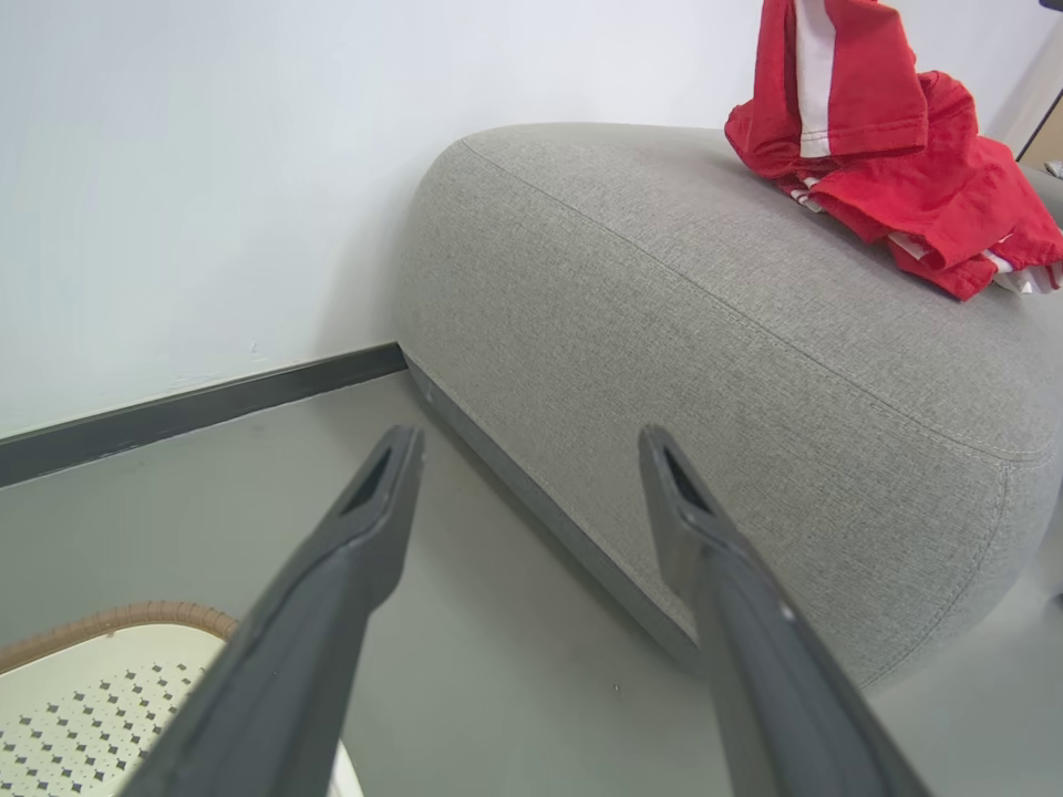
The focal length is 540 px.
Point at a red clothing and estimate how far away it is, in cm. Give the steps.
Location: (856, 128)
Endpoints: (858, 233), (957, 82)
Size in the image = √((957 - 858)² + (233 - 82)²) = 181 px
Actual size ≈ 11.7 cm
Distance = focal length · actual size / size in the image = 540 · 11.7 / 181 = 34.9 cm
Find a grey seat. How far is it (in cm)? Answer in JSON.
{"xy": [629, 295], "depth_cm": 36.8}
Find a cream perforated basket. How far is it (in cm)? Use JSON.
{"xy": [33, 723], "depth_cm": 27.7}
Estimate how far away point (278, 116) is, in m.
0.443
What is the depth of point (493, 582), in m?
0.524
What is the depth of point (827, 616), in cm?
32.5
